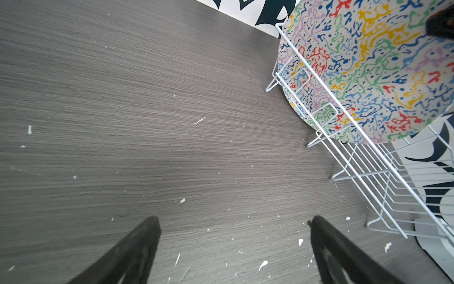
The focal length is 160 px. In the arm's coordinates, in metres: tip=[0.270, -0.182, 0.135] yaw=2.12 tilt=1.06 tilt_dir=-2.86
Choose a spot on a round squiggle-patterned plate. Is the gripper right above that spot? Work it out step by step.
Round squiggle-patterned plate: pixel (385, 67)
Going straight down, the gripper lands at: (187, 232)
Error right in the image ≈ 0.233 m
Error up in the image ≈ 0.196 m
Image right, in the arm's axes = (cos(yaw), sin(yaw)) = (cos(2.12), sin(2.12)) = (-0.522, 0.853)
Image up, in the arm's axes = (-sin(yaw), cos(yaw)) = (-0.853, -0.522)
Move = error right × image right + error up × image up = 0.233 × (-0.522, 0.853) + 0.196 × (-0.853, -0.522) = (-0.289, 0.096) m
New position = tip + move = (0.270, -0.182) + (-0.289, 0.096) = (-0.019, -0.086) m
Length of the move = √((-0.289)² + 0.096²) = 0.305 m
Lined up (within 0.02 m)? 0.305 ≥ 0.02, so no
